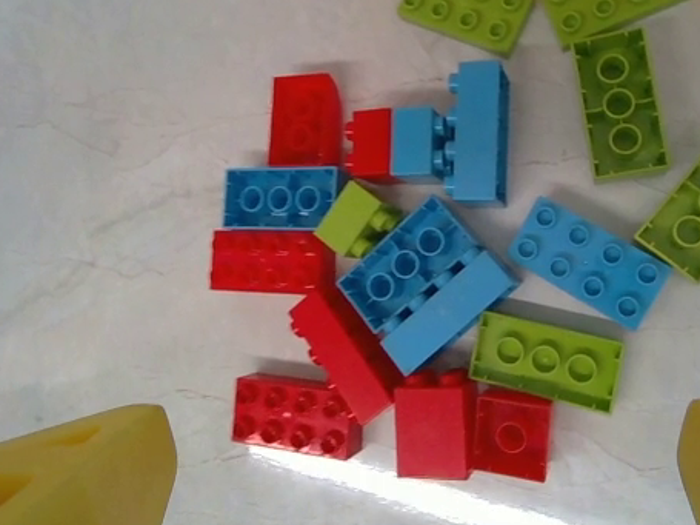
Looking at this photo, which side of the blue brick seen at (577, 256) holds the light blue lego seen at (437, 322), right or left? Left
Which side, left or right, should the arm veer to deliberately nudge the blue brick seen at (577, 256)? Right
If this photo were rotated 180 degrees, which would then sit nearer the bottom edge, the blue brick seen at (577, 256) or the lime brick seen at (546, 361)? The blue brick
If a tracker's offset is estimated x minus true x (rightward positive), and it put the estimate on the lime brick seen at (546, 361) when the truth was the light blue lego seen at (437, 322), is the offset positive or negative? Positive
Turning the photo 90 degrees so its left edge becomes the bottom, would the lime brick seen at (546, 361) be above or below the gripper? Above
